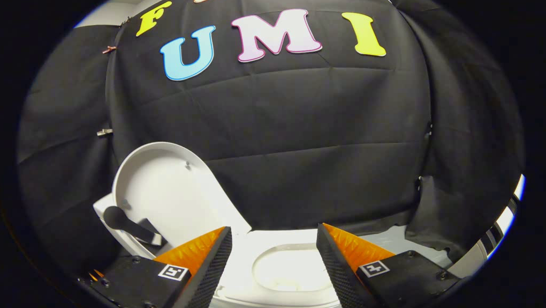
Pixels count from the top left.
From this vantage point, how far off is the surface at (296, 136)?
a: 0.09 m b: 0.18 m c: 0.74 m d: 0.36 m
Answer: c
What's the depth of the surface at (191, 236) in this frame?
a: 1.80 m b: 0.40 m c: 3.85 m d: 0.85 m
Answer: b
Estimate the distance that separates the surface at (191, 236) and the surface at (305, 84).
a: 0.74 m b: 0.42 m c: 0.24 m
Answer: a
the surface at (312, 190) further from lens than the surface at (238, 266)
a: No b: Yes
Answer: b
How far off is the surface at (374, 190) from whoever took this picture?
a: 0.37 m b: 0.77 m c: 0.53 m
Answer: b
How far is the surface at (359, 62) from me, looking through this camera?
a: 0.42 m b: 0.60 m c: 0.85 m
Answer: b
